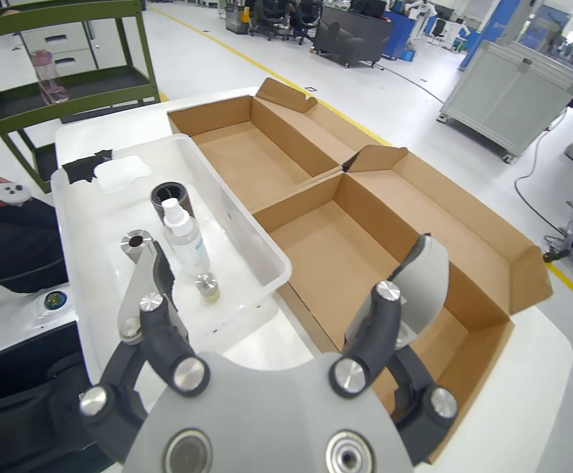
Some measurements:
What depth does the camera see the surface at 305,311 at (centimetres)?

24.0 cm.

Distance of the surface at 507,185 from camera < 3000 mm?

Yes.

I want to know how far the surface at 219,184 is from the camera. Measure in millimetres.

297 mm.

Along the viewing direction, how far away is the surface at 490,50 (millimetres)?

1557 mm.

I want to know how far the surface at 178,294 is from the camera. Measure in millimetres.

297 mm.

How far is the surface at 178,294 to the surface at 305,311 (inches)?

7.1 in.

